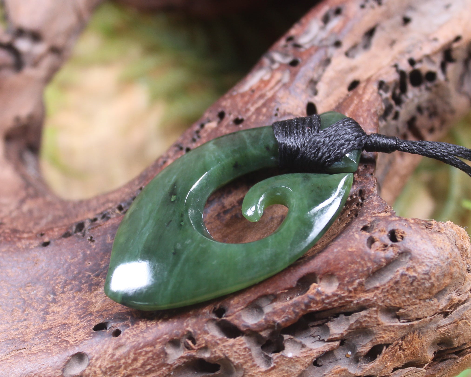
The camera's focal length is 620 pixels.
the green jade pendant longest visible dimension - 4.6 centimeters
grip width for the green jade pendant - 2.3 centimeters
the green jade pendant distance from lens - 9.9 centimeters
